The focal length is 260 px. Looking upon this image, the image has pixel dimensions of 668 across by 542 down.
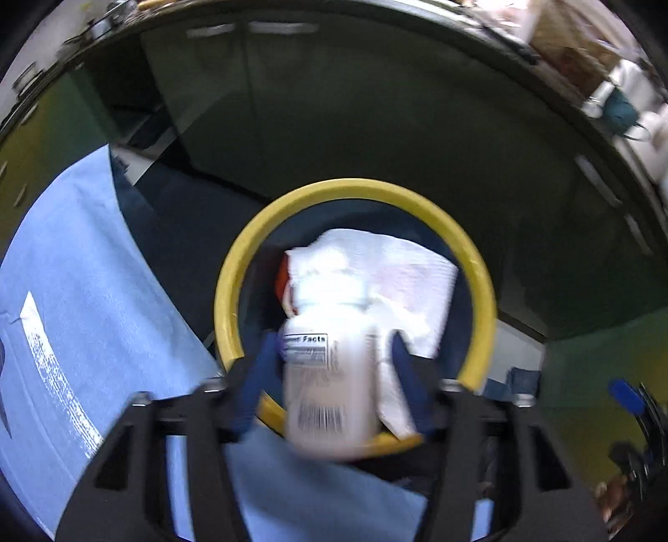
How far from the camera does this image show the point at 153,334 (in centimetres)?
12.6

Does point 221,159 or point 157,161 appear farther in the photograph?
point 157,161

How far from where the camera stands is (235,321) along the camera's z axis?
0.591 feet

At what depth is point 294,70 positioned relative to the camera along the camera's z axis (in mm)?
371

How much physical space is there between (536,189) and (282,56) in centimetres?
53.5

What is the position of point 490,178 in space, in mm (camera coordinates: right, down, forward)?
(303, -181, 397)

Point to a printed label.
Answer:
[330, 375]

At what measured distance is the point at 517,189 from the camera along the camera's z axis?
379 millimetres

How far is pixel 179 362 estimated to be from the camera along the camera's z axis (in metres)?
0.125

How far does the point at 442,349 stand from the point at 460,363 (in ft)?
0.109

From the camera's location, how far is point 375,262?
0.724 ft

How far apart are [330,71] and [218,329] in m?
0.442

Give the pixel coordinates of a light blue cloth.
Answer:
(84, 292)

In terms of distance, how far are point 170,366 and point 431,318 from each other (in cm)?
19.6

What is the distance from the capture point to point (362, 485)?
0.127 metres

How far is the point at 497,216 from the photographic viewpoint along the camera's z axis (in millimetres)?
467

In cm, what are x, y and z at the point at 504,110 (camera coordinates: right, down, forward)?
(26.5, -24.9, 26.5)

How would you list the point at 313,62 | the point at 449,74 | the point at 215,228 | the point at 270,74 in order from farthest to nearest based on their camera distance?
1. the point at 215,228
2. the point at 270,74
3. the point at 313,62
4. the point at 449,74

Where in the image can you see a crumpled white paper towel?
(401, 275)

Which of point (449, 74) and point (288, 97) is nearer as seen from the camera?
point (449, 74)
